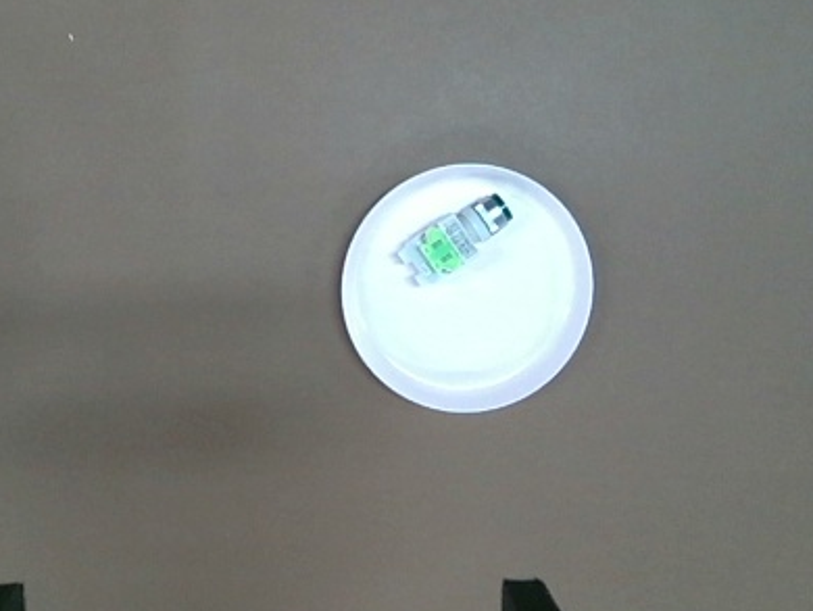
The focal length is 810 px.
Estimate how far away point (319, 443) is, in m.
0.629
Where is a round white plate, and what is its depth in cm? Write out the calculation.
Position in the image: (472, 340)
Edges: (342, 288), (590, 288)
Span in the image = 590 − 342 = 248 px
Real span ≈ 18.3 cm
Distance = focal length × real span / span in the image = 810 × 18.3 / 248 = 59.8 cm
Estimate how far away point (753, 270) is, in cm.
60.0
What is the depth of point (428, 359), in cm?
61.3
